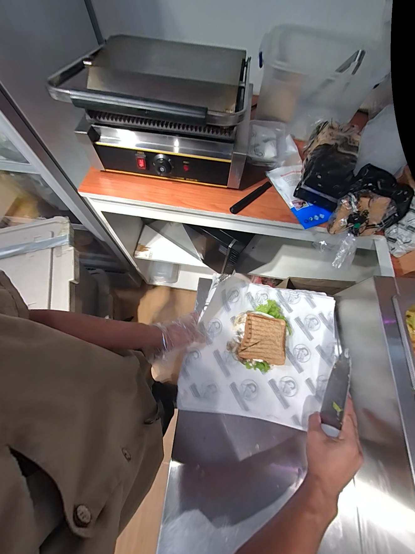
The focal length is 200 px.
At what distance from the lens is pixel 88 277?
3.434 ft

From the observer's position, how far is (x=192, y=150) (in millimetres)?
532

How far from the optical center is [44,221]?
0.733 m

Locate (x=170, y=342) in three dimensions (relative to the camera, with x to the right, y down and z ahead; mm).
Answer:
(-74, 134, 409)

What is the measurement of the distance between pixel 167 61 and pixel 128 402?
729 mm

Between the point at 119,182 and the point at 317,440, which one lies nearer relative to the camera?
the point at 317,440

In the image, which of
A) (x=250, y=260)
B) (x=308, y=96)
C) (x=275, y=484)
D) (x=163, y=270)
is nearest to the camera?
(x=275, y=484)

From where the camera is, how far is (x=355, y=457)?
0.332m

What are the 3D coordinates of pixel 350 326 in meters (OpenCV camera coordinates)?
(0.366, 0.125, 0.513)

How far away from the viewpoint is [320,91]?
0.623 meters

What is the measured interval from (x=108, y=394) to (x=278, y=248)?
38.01 inches

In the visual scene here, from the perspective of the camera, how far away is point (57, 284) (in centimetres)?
63.4

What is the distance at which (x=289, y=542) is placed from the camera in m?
0.269

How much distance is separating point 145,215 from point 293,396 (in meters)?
0.653

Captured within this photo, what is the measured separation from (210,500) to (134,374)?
28.8cm

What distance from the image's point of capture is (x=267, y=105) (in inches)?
27.04

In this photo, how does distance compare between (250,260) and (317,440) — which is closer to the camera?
(317,440)

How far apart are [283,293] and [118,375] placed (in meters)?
0.432

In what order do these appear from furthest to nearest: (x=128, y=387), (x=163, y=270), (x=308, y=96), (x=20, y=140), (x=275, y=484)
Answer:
(x=163, y=270) → (x=308, y=96) → (x=20, y=140) → (x=275, y=484) → (x=128, y=387)

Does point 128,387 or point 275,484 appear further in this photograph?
point 275,484

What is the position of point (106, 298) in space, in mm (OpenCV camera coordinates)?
(-521, 113, 1039)

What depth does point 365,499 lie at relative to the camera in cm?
40.2

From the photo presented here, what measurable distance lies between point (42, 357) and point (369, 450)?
61.1 centimetres
